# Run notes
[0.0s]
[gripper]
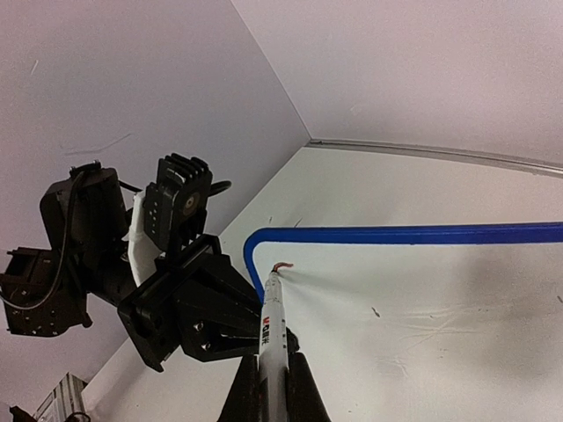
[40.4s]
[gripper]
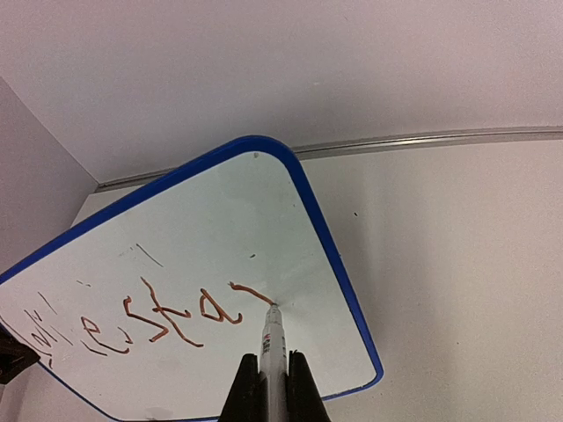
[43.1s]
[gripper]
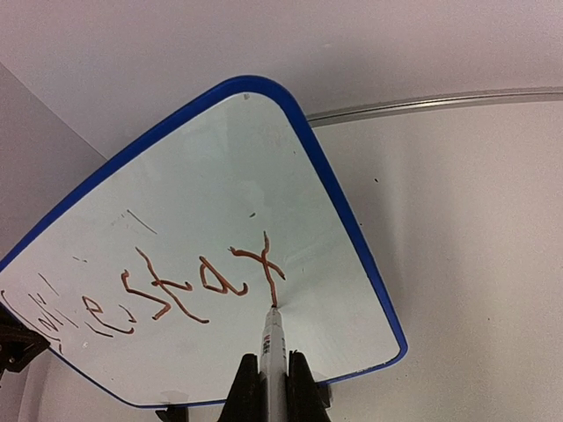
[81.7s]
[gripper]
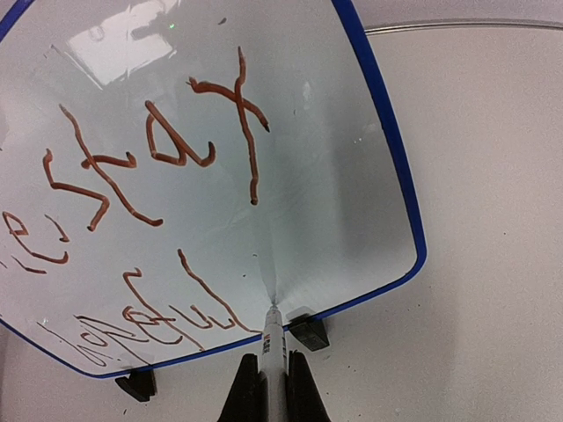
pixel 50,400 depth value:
0.255m.
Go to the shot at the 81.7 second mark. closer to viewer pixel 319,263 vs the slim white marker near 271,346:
The slim white marker near 271,346.
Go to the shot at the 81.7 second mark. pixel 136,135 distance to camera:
0.098m.
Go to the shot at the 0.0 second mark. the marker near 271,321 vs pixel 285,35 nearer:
The marker near 271,321.
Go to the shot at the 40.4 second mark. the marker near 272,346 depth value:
0.101m.
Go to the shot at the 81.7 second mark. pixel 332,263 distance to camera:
0.146m.
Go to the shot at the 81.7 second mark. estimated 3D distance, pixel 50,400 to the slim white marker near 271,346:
0.371m.
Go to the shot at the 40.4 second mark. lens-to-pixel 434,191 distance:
0.319m.
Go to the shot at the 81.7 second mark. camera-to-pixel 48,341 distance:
0.180m.
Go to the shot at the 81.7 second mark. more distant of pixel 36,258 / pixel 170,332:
Pixel 170,332.
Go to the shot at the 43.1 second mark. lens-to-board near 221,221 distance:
0.130m.
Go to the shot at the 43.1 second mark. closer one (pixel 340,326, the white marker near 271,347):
The white marker near 271,347.
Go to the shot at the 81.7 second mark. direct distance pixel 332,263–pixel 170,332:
0.112m.
